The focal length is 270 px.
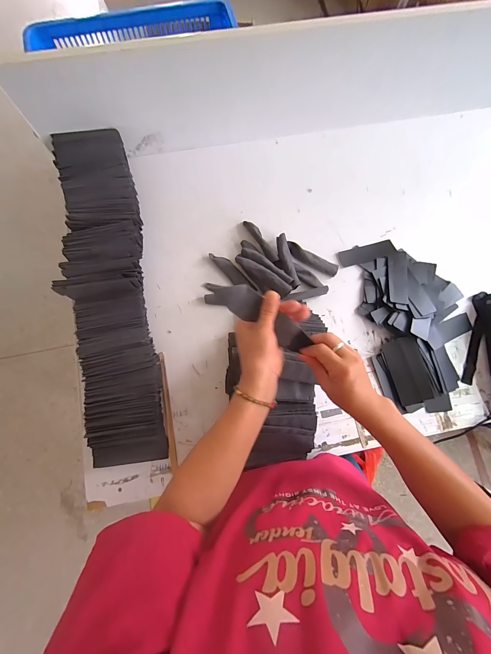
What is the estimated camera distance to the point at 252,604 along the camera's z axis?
0.204m

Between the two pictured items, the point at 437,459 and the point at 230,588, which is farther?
the point at 437,459

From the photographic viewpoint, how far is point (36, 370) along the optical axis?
141.7 cm

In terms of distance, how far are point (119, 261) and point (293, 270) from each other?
406 mm

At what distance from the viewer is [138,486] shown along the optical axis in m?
0.593

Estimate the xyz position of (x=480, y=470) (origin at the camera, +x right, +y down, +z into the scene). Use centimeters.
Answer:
(124.6, 76.1, 144.4)

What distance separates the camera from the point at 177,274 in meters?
0.703

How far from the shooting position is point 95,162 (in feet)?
2.153

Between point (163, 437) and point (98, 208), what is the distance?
1.803 ft

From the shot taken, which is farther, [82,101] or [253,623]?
[82,101]

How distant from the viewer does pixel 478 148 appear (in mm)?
845

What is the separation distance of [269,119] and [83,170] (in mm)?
512

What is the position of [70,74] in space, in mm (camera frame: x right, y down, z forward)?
(-391, -564, 609)

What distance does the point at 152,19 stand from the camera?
834mm

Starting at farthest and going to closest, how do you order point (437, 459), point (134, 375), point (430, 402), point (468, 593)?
point (430, 402)
point (134, 375)
point (437, 459)
point (468, 593)

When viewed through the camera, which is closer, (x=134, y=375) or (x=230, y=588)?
(x=230, y=588)

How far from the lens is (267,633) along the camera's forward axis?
0.186 metres

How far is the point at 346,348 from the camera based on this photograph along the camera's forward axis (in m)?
0.372

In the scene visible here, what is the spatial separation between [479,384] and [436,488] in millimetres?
476

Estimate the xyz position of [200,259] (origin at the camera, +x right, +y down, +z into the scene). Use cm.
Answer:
(-11.8, -17.6, 71.4)

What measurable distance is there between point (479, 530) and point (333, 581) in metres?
0.224

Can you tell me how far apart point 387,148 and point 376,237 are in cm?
27.2

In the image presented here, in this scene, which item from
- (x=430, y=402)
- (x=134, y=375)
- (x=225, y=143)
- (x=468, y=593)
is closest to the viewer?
(x=468, y=593)
